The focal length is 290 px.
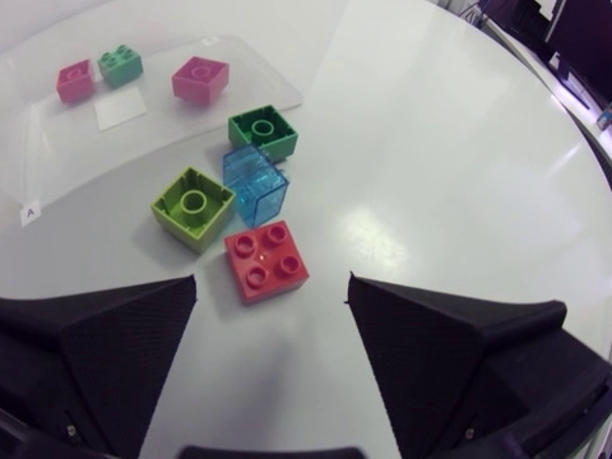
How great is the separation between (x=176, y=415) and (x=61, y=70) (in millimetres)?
167

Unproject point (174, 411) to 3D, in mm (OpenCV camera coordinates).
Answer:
(-59, 88, 107)

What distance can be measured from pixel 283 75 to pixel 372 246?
0.13 m

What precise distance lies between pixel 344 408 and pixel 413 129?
0.22 m

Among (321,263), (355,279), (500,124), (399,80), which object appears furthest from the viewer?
(500,124)

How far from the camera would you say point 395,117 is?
234 millimetres

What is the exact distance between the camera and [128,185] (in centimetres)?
15.1

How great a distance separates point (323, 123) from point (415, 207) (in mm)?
92

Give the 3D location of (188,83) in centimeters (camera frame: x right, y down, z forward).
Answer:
(-6.4, -8.1, 13.6)

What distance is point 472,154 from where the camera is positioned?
0.24 metres

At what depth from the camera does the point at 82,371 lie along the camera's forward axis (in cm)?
3.9

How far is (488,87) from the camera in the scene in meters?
0.34

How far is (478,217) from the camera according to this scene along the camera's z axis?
205 millimetres

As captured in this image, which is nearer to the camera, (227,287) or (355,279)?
(355,279)

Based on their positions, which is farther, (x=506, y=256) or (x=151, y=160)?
(x=506, y=256)

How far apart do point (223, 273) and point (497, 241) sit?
207 mm

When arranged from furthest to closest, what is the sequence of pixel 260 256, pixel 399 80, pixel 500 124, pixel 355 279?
pixel 500 124
pixel 399 80
pixel 260 256
pixel 355 279

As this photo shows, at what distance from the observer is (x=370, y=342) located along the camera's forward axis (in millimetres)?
90

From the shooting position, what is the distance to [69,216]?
132 millimetres

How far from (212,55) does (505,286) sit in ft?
0.82

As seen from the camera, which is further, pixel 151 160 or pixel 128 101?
pixel 151 160

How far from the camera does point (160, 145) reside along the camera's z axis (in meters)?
0.17

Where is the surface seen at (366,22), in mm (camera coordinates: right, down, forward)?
(99, -298, 338)
